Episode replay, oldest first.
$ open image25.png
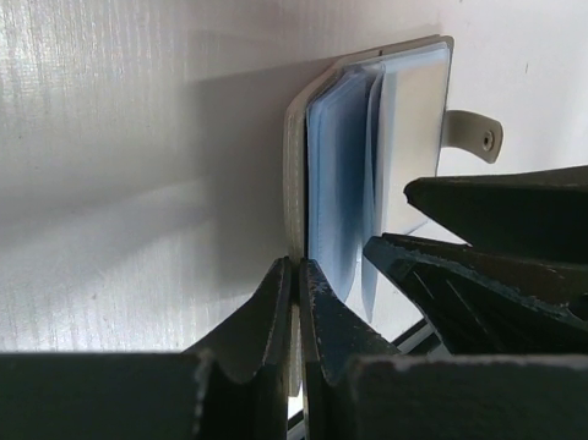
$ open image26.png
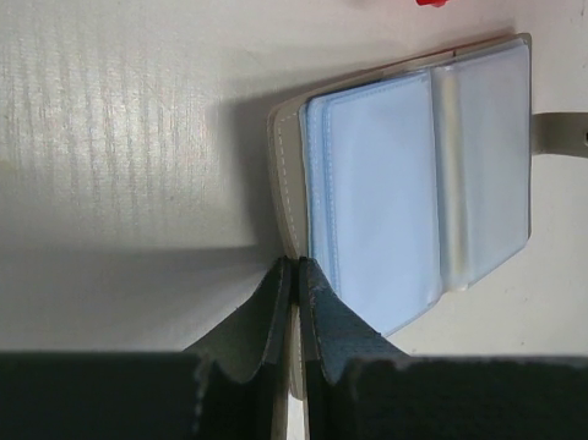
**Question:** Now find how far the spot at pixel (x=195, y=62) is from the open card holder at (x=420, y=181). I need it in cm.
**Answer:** 8.9

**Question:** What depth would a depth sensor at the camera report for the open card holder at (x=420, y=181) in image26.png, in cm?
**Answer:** 17.2

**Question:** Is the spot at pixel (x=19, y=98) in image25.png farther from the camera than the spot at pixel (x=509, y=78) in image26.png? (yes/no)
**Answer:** No.

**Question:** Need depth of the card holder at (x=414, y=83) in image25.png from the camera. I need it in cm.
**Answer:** 21.9

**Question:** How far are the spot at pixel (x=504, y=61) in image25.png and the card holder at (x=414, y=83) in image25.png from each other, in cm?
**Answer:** 11.7

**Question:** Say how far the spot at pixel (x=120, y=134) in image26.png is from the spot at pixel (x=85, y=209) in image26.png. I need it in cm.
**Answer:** 2.0

